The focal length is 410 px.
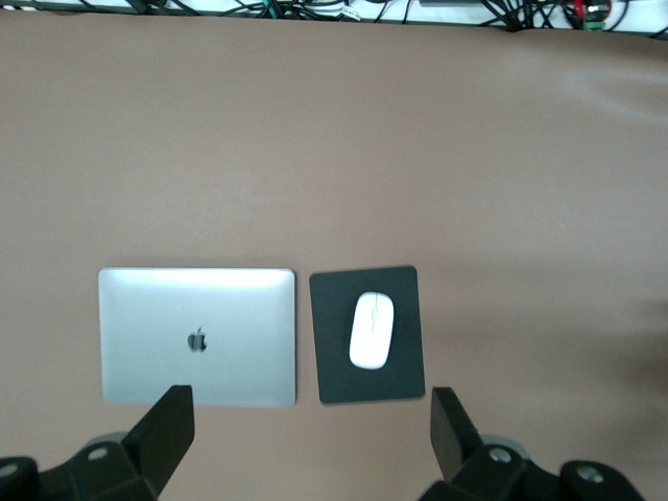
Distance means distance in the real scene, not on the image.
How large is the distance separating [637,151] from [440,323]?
0.39 meters

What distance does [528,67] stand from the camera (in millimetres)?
594

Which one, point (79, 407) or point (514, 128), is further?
point (79, 407)

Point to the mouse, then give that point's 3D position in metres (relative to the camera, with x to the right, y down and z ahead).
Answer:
[371, 330], at (0.050, 0.111, 0.599)

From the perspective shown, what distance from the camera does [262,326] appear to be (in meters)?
0.61

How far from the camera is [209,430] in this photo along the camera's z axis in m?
0.64

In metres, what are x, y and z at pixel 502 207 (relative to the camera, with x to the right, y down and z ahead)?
(0.248, -0.072, 0.606)

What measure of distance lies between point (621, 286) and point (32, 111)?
0.94 meters

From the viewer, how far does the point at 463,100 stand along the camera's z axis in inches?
23.59

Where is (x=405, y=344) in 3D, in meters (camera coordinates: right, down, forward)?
(0.105, 0.138, 0.621)

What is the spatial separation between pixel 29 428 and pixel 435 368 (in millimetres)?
652

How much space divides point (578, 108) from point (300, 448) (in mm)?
670

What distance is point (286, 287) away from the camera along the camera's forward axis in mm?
610

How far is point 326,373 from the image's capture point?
626 millimetres

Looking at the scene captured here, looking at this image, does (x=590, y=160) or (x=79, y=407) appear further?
(x=79, y=407)

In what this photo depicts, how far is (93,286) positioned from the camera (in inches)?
24.69

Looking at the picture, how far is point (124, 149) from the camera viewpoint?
2.018 feet
